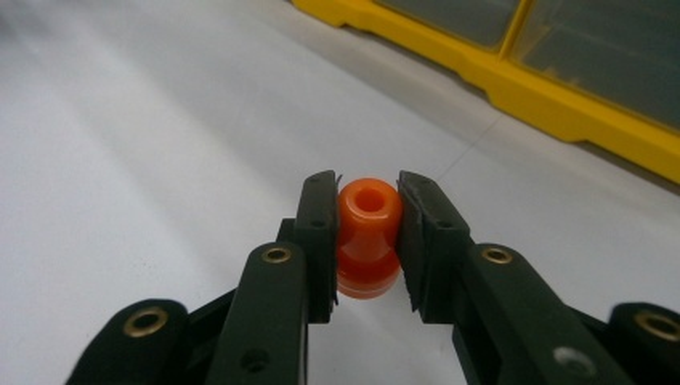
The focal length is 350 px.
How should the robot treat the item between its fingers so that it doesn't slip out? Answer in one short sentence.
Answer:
Keep a steady, gentle grip on both sides of it while moving slowly.
distance from camera to the surface at (514,119)?
Answer:
22.1 cm
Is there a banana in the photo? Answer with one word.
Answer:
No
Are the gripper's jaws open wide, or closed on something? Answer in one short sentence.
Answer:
The gripper is closed on a small orange object.
What distance separates the surface at (157,342) from the camera?
Answer:
5.3 cm
Relative to the camera, is the white table sheet located at (145,145) nearer than the surface at (186,369)? Reply YES or NO.
Answer:
NO
